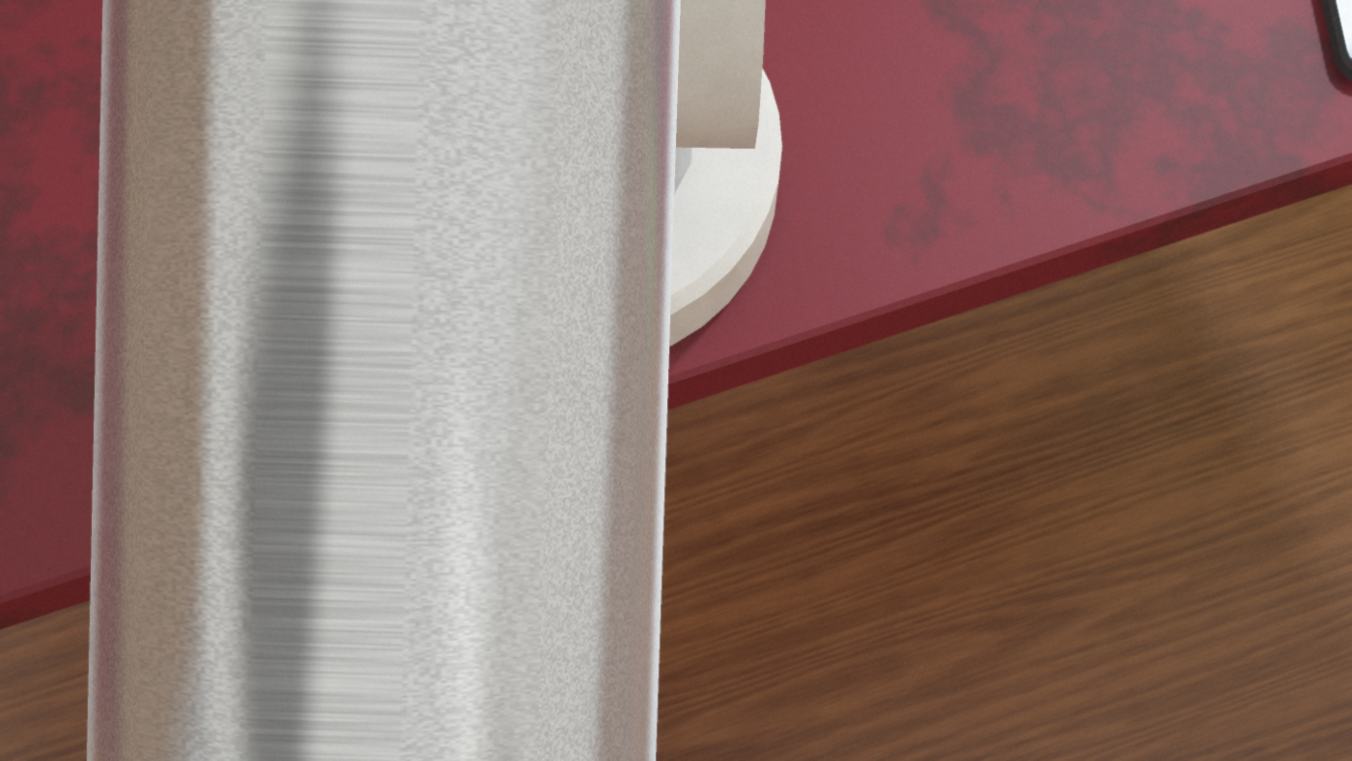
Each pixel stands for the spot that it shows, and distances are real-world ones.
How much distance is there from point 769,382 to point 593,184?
3.962 ft

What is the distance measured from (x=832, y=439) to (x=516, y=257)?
3.956ft

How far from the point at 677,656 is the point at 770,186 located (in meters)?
0.866

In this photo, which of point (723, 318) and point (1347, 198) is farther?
point (1347, 198)

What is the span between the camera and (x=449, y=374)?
0.197 metres

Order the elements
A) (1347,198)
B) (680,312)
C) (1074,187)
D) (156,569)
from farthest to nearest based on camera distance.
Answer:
(1347,198) > (1074,187) > (680,312) > (156,569)

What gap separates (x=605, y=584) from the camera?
213 millimetres

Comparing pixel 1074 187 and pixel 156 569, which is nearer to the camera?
pixel 156 569

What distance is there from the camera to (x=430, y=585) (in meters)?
0.197

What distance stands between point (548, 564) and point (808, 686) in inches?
45.30

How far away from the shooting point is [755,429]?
4.586 feet

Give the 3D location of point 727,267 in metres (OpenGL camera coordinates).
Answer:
(0.016, 0.035, -0.509)

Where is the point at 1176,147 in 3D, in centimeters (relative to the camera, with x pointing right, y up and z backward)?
(17.0, 7.9, -55.8)

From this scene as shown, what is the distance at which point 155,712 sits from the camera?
0.202 metres

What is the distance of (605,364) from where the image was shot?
21.1 centimetres

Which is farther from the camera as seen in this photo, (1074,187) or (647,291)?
(1074,187)

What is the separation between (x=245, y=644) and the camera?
196 millimetres

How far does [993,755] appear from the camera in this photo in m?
1.307

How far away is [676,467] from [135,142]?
46.78 inches

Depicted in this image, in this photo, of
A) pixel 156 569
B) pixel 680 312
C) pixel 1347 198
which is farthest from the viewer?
pixel 1347 198

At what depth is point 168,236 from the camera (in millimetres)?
200

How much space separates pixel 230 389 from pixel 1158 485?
127.2cm

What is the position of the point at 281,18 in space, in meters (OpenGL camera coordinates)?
(-0.046, 0.043, -0.193)
